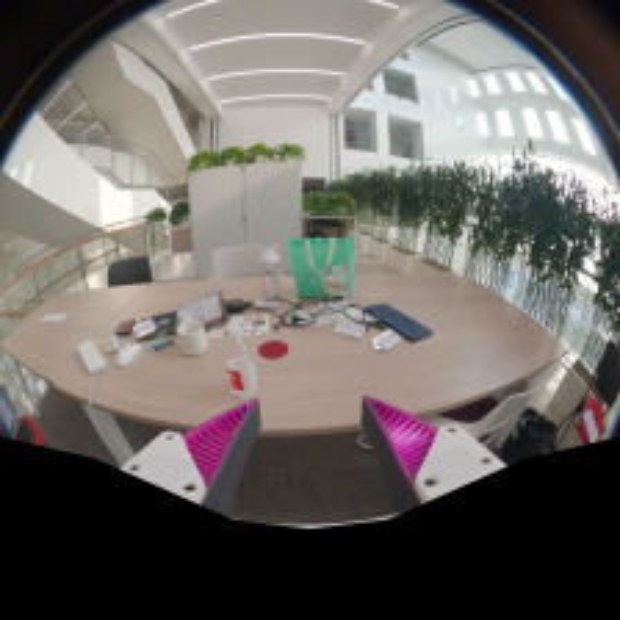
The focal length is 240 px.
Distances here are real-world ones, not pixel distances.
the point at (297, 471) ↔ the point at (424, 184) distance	3.45 m
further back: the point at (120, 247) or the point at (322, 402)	the point at (120, 247)
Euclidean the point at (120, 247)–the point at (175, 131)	3.40 m
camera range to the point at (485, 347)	0.65 m
